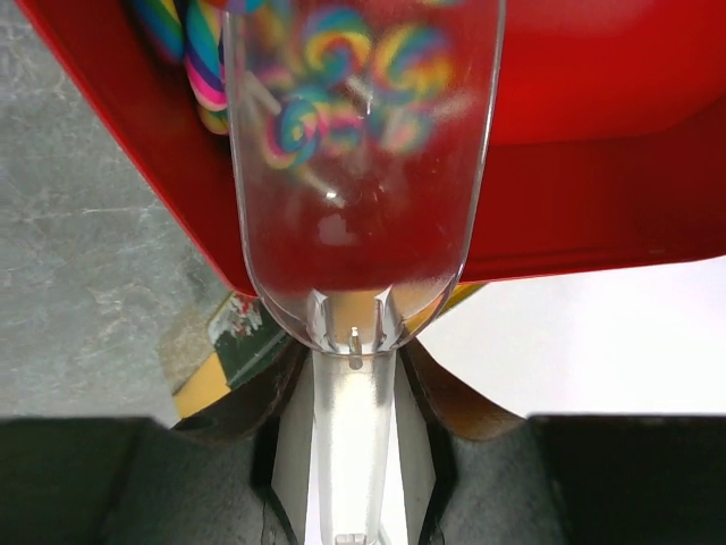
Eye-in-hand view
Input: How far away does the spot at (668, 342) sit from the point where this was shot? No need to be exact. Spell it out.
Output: four hundred fifty-nine millimetres
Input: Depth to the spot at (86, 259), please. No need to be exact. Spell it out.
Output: one hundred eighty-two millimetres
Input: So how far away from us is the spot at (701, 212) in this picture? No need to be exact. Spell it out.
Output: one hundred sixty-five millimetres
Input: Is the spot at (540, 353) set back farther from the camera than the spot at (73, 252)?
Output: yep
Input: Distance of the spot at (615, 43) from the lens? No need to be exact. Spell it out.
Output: one hundred forty millimetres
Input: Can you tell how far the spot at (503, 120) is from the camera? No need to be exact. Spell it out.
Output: one hundred sixty-nine millimetres
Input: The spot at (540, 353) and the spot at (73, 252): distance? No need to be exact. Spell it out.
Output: five hundred twenty-two millimetres
